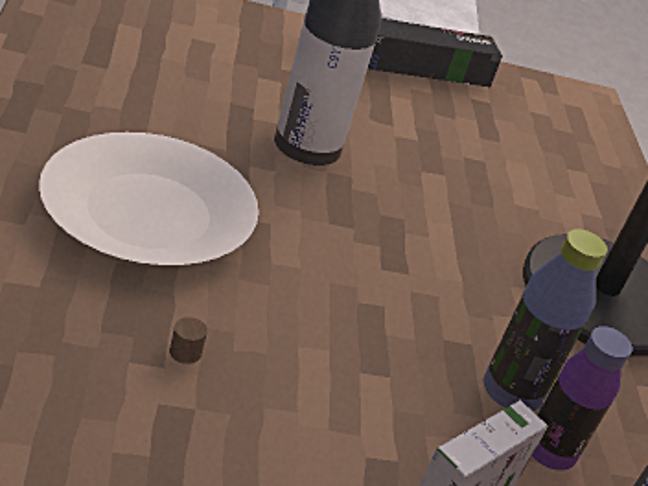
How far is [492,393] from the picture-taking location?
2.655ft

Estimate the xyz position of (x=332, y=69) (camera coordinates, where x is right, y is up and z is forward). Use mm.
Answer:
(8, 153, 936)

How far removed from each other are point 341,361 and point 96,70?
411mm

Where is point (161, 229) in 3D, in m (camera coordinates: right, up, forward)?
(-0.130, 0.011, 0.868)

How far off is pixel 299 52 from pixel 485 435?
0.42 m

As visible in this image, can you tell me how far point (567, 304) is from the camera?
0.74m

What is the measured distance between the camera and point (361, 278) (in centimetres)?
88.6

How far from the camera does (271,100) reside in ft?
3.51

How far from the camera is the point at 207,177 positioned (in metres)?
0.92

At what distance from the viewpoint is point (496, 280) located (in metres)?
0.93

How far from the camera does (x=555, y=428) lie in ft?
2.45

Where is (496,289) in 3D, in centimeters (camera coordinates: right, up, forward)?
(15.1, -4.1, 91.9)

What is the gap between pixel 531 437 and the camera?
69.1cm

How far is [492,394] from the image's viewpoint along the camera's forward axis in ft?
2.66
